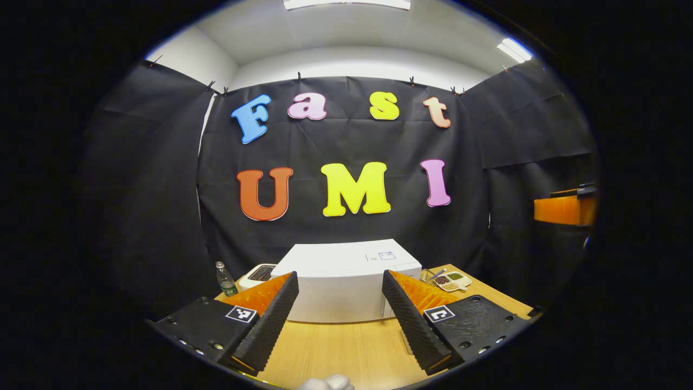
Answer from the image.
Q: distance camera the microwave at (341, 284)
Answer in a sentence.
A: The depth of the microwave at (341, 284) is 36.8 centimeters.
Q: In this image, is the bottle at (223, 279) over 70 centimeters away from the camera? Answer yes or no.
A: No
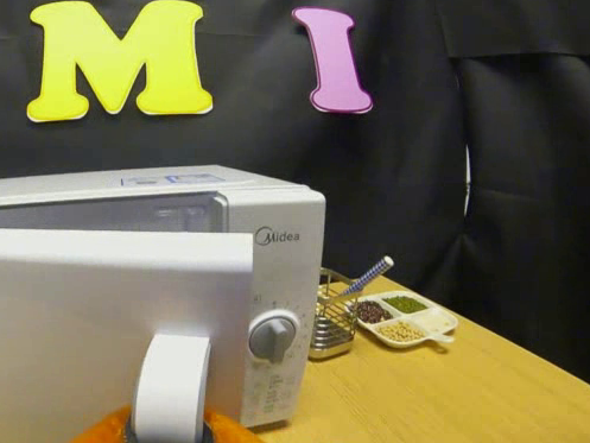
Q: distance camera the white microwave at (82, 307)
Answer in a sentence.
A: The depth of the white microwave at (82, 307) is 11.4 centimeters.
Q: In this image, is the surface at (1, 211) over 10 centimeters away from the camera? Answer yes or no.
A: Yes
